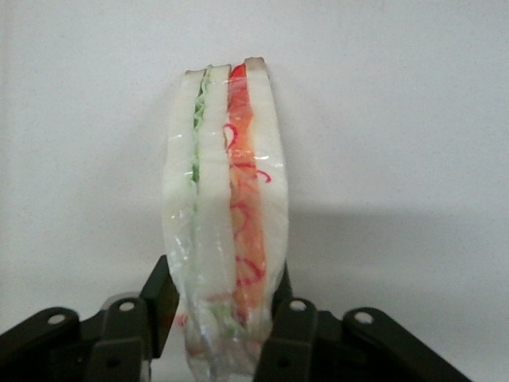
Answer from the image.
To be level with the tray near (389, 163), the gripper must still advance 6.4 centimetres.
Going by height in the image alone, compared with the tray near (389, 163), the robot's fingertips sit lower.
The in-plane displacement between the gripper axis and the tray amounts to 9.3 centimetres right and 3.6 centimetres up.
